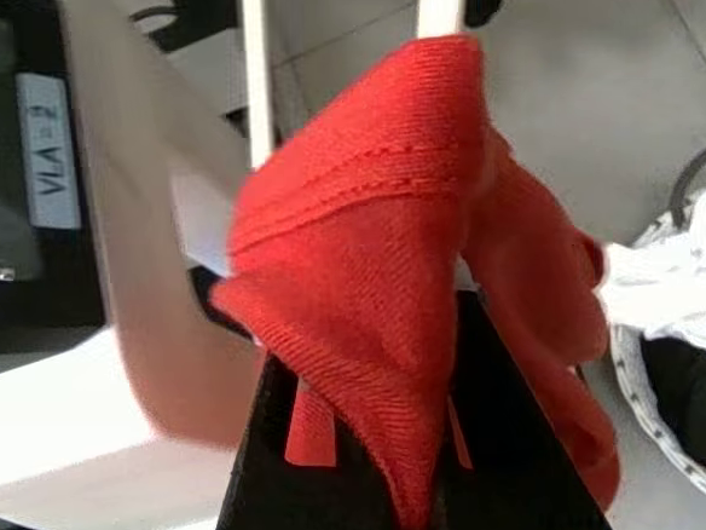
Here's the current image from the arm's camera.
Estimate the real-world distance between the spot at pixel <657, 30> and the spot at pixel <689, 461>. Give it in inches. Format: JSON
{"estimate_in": 28.6}
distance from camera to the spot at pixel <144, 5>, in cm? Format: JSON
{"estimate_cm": 50.0}
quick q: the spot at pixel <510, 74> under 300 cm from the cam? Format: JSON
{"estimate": true}
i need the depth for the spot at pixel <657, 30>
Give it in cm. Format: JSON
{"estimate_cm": 124.5}
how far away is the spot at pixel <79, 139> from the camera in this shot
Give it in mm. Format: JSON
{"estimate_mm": 190}
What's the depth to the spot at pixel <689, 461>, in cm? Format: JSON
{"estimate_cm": 80.7}
